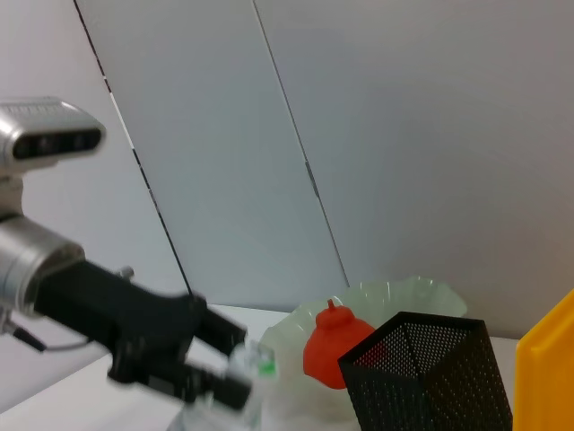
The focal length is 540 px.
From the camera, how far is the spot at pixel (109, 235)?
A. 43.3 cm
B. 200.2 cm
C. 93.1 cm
C.

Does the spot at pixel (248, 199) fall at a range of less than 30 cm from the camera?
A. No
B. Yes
A.

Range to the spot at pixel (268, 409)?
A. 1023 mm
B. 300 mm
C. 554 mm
C.

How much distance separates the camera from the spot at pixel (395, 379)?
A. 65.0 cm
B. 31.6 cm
B.

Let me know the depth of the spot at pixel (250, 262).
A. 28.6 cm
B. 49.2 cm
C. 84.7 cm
C.

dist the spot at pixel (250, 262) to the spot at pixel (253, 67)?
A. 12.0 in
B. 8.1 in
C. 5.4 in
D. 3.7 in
A.

